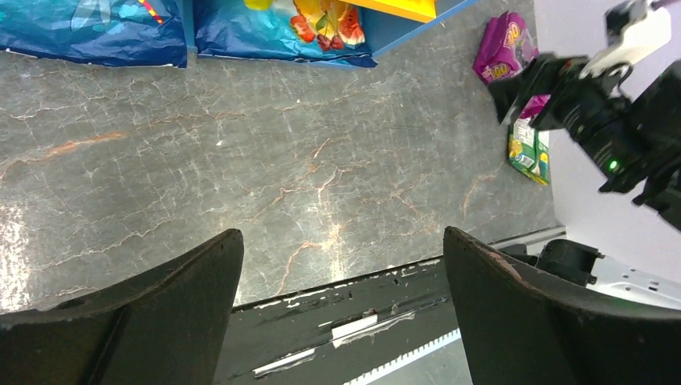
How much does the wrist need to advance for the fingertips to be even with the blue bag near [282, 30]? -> 258 mm
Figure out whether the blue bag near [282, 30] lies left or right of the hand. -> left
